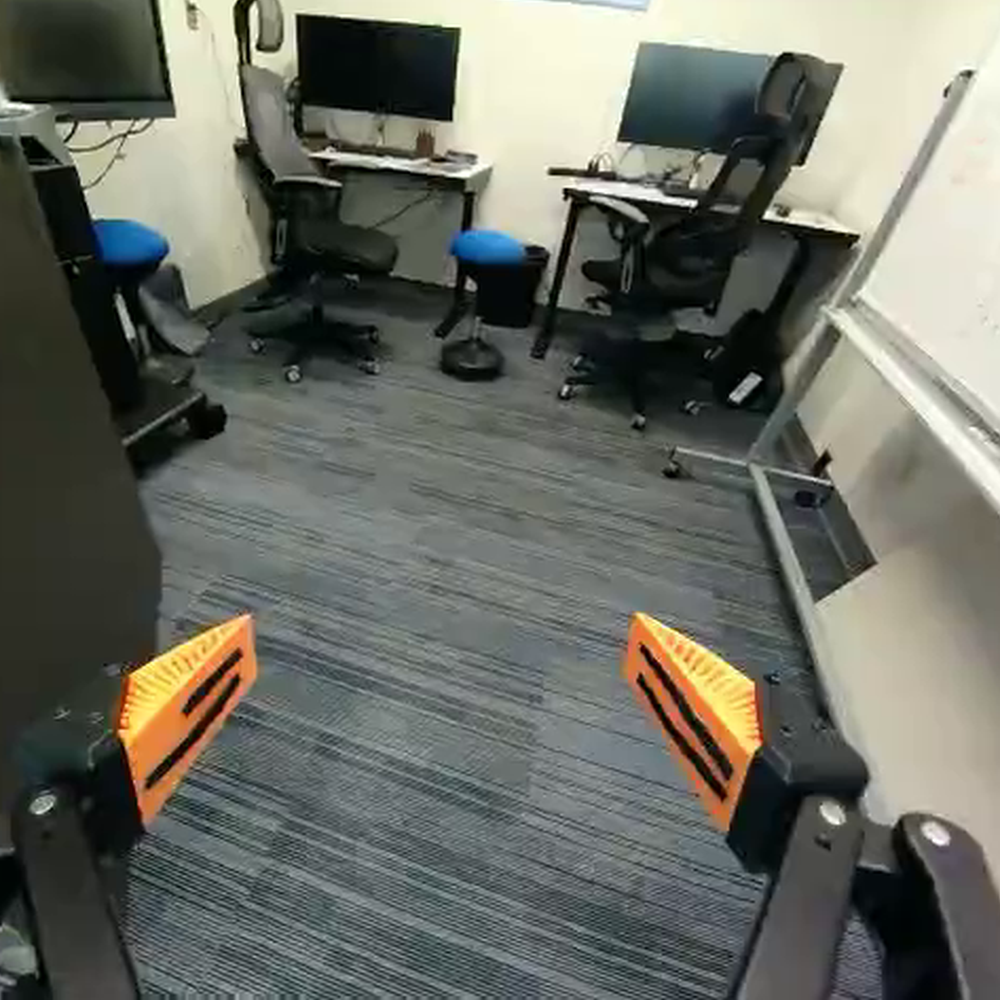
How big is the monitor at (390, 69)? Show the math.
Actual size ≈ 74.9 cm
Edge pixels: (299, 61), (455, 75)
Size in the image = √((455 - 299)² + (75 - 61)²) = 157 px
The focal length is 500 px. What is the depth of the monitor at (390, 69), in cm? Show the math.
Depth = focal length × actual size / size in the image = 500 × 74.9 / 157 = 238.5 cm
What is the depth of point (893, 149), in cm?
197.6
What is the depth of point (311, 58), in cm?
235.1
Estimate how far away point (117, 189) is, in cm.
195.2
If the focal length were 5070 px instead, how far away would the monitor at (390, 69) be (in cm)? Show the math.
Depth = focal length × actual size / size in the image = 5070 × 74.9 / 157 = 2418.7 cm
